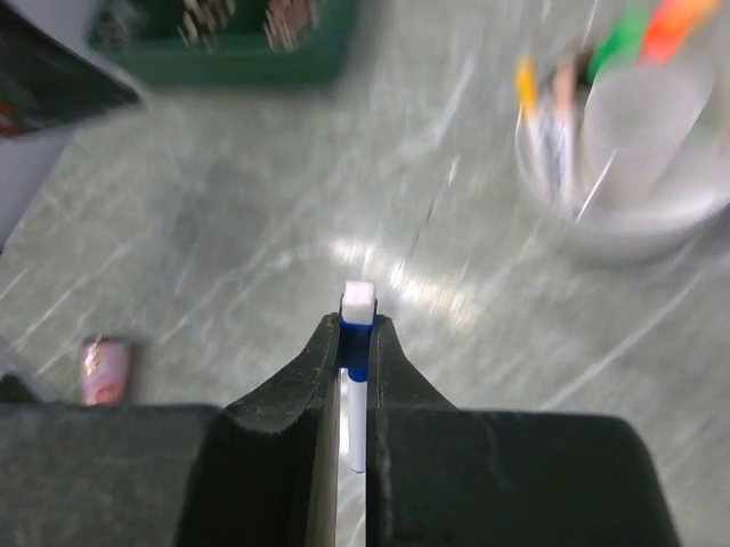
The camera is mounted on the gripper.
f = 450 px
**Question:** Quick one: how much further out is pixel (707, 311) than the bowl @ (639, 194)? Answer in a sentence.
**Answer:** The front-to-back separation from the bowl @ (639, 194) back to pixel (707, 311) is 4.5 centimetres.

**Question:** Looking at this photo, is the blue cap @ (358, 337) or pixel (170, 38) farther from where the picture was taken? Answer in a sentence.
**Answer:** For the blue cap @ (358, 337) versus pixel (170, 38), the deeper object is pixel (170, 38).

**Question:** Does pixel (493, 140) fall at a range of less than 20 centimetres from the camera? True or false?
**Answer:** false

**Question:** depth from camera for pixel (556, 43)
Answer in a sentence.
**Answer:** The depth of pixel (556, 43) is 42.1 centimetres.

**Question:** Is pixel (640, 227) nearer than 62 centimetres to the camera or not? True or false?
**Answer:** true

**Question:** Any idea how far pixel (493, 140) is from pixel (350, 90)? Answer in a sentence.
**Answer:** A straight line from pixel (493, 140) to pixel (350, 90) would be 16.7 centimetres long.

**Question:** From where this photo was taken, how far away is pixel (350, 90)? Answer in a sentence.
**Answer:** Pixel (350, 90) sits 48.1 centimetres from the camera.

